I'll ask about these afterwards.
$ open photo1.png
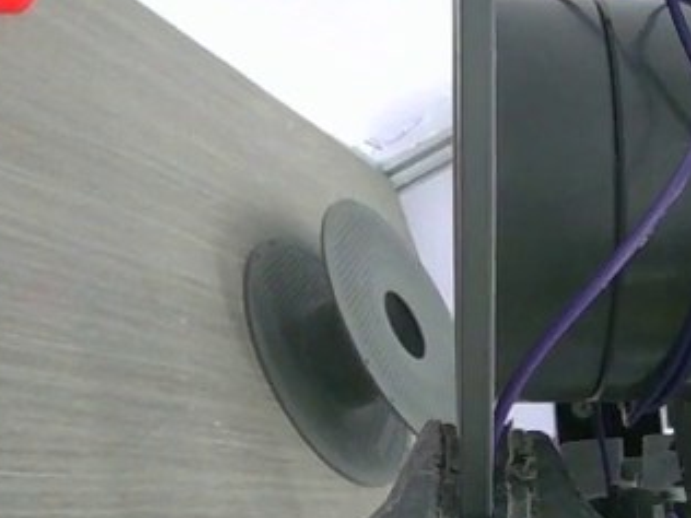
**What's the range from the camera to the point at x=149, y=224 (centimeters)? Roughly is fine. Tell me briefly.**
Approximately 59 cm.

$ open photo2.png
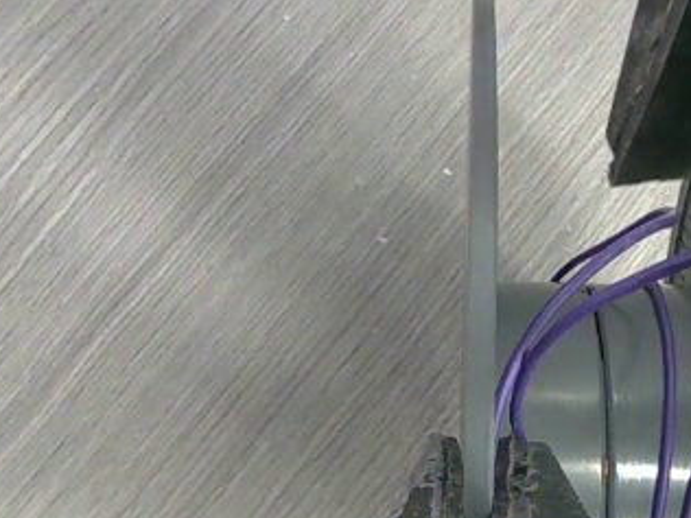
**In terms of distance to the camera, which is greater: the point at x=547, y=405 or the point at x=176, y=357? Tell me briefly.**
The point at x=176, y=357 is further.

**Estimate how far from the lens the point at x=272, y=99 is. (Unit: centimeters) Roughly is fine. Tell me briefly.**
35 cm or so.

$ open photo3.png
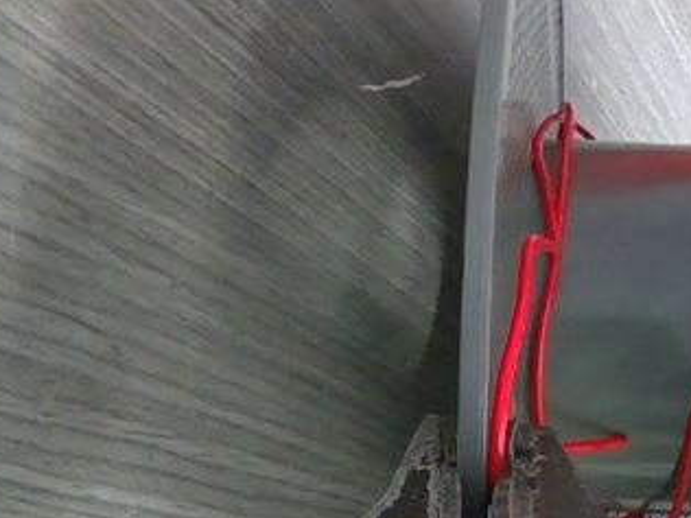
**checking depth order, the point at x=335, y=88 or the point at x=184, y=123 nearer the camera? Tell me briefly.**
The point at x=184, y=123 is closer to the camera.

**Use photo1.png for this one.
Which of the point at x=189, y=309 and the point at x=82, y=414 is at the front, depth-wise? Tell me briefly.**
That would be the point at x=82, y=414.

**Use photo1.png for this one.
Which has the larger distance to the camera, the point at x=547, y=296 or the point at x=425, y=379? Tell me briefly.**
I'd go with the point at x=425, y=379.

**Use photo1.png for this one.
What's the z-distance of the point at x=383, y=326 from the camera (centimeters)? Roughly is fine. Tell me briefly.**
Maybe 65 cm.

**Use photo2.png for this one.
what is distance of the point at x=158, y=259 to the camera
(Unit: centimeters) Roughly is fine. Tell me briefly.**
The point at x=158, y=259 sits about 34 cm away.

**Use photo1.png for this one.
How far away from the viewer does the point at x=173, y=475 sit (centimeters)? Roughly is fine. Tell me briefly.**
About 50 cm.

